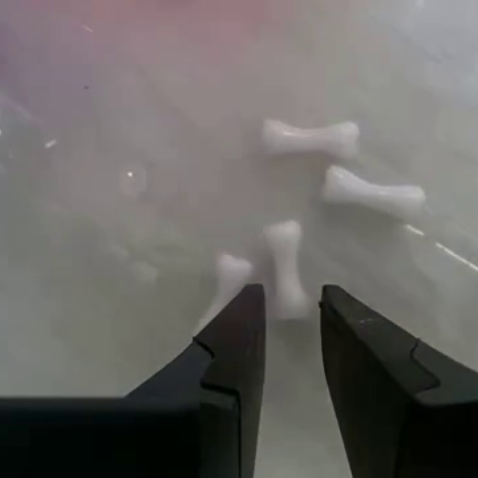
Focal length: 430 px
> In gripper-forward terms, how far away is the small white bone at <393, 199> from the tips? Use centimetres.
1.3 centimetres
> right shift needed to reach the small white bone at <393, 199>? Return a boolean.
True
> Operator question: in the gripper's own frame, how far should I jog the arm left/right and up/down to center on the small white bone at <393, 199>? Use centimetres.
2.4 centimetres to the right, then 2.5 centimetres up
